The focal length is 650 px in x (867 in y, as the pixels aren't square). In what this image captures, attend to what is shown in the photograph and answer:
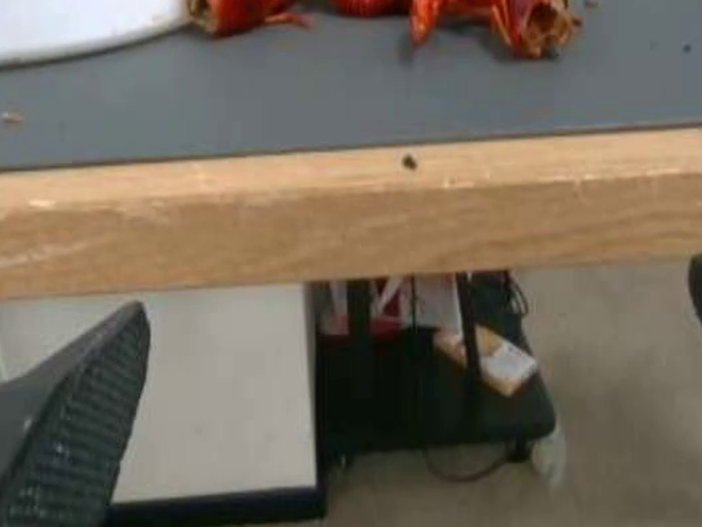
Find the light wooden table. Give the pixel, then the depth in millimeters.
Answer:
[361,213], 182 millimeters

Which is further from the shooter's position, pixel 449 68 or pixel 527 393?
pixel 527 393

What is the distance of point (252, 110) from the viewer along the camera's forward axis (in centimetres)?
22.3

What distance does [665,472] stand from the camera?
1.160 m

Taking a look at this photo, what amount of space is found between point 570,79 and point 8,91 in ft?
0.688

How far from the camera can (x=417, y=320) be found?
1282 mm

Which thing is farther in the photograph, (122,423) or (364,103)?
(364,103)

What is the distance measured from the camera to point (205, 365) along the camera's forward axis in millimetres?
1011

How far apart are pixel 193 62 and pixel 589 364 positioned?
4.209 feet

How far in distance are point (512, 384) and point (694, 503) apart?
337 mm

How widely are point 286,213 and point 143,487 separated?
1014mm

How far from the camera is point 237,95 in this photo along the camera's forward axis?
23.5cm

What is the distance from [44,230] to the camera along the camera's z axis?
0.181 meters

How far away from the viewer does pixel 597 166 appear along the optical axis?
0.184 m

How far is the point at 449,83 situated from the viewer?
0.776ft

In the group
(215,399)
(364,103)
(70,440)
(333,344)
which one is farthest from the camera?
(333,344)

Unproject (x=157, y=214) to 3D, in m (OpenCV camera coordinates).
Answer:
(-0.053, -0.010, 0.180)

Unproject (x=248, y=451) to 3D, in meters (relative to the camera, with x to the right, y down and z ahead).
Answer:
(-0.167, 0.230, 1.074)
